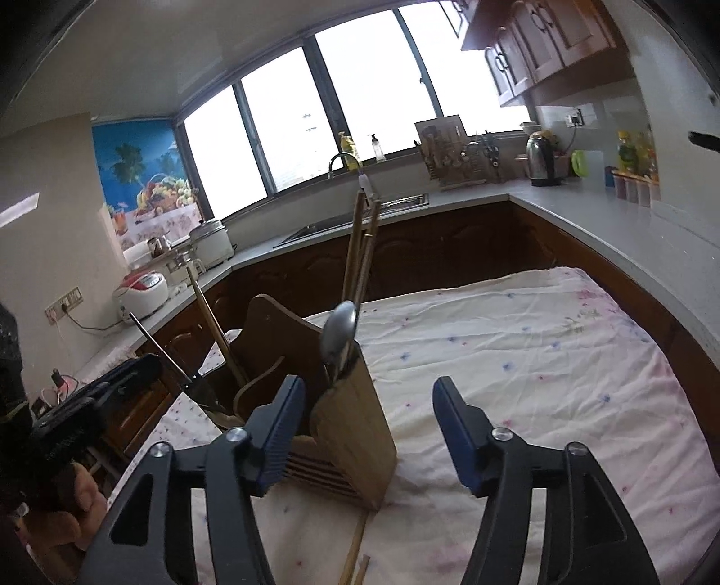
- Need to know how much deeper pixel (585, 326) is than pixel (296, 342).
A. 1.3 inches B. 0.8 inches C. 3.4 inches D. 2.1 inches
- C.
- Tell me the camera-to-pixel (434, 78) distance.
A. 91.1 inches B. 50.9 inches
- B.
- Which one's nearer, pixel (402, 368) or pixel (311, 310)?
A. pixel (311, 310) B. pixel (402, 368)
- B.
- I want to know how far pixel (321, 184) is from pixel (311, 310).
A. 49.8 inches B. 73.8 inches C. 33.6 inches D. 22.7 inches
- C.
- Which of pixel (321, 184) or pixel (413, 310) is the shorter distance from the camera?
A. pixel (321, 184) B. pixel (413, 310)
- B.
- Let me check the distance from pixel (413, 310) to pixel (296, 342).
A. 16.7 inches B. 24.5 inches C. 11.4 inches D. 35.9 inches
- C.
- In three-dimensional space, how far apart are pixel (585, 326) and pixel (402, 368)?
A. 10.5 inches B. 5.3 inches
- A.
